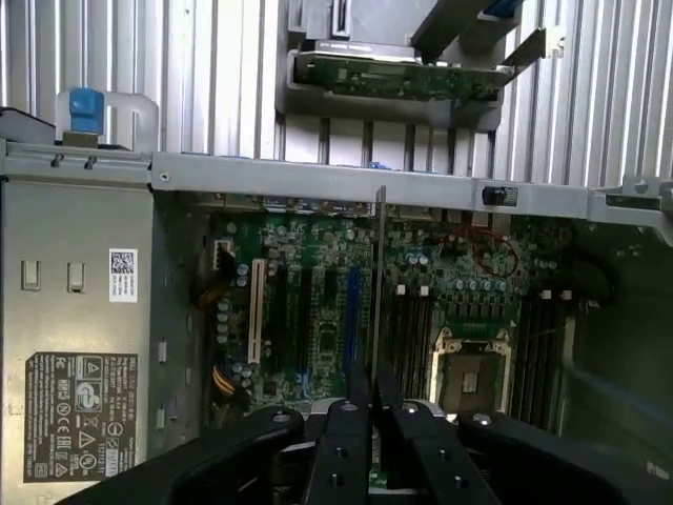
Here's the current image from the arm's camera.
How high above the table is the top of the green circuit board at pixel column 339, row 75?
The top of the green circuit board at pixel column 339, row 75 is 7.8 cm above the table.
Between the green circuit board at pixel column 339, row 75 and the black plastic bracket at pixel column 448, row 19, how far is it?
The Euclidean distance from the black plastic bracket at pixel column 448, row 19 to the green circuit board at pixel column 339, row 75 measures 9.1 cm.
